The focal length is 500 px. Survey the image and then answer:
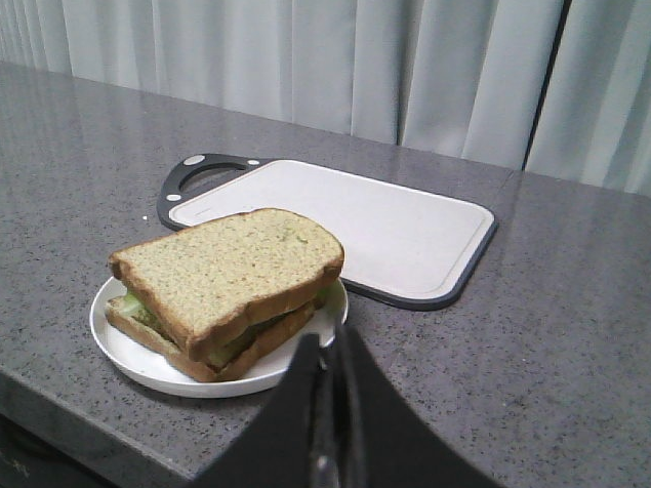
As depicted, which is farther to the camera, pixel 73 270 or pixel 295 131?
pixel 295 131

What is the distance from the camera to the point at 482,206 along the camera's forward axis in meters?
0.610

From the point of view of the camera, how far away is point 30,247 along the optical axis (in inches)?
18.19

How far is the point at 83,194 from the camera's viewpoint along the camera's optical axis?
0.572m

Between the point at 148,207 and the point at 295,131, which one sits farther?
the point at 295,131

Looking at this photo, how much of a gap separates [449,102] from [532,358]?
491mm

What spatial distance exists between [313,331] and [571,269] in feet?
0.900

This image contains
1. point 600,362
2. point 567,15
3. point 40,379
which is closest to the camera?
point 40,379

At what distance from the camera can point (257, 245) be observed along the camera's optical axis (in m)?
0.361

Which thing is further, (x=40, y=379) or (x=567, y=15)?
(x=567, y=15)

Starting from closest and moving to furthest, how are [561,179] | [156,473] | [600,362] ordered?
[156,473] → [600,362] → [561,179]

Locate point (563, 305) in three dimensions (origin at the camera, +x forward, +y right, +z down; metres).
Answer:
(0.435, 0.202, 0.052)

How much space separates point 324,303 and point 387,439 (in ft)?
1.066

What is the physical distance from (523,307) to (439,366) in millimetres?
117

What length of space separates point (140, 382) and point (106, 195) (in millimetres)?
324

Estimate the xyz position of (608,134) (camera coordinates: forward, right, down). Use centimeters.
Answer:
(68.0, 37.8, -14.6)

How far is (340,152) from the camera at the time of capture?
763 mm

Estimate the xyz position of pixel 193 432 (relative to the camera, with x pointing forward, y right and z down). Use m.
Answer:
(0.294, -0.076, 0.108)

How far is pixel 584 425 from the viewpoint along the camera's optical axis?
318 millimetres

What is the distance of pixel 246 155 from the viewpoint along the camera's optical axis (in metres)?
0.722

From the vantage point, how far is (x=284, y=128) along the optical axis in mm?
854

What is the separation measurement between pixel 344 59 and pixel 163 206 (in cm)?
41.1

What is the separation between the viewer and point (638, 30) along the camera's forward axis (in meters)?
0.615
